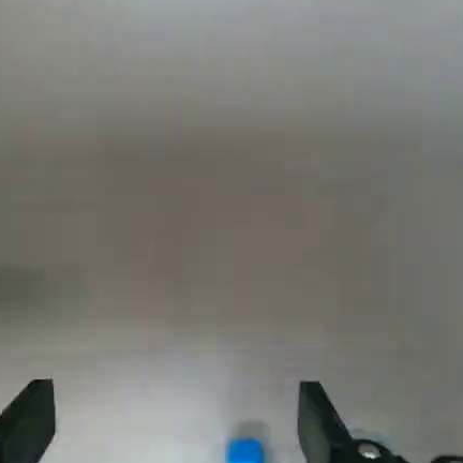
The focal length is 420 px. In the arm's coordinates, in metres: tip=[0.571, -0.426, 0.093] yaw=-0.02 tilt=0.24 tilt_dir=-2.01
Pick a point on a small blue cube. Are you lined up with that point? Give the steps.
Small blue cube: at (245, 460)
Where the gripper would land: (205, 284)
Error right in the image ≈ 0.027 m
Error up in the image ≈ -0.114 m
Image right, in the arm's axes = (cos(yaw), sin(yaw)) = (cos(-0.02), sin(-0.02)) = (1.000, -0.020)
Image up, in the arm's axes = (-sin(yaw), cos(yaw)) = (0.020, 1.000)
Move = error right × image right + error up × image up = 0.027 × (1.000, -0.020) + (-0.114) × (0.020, 1.000) = (0.025, -0.115) m
New position = tip + move = (0.571, -0.426) + (0.025, -0.115) = (0.596, -0.541) m
Distance to move = √(0.025² + (-0.115)²) = 0.118 m
Lined up (within 0.02 m)? 0.118 ≥ 0.02, so no
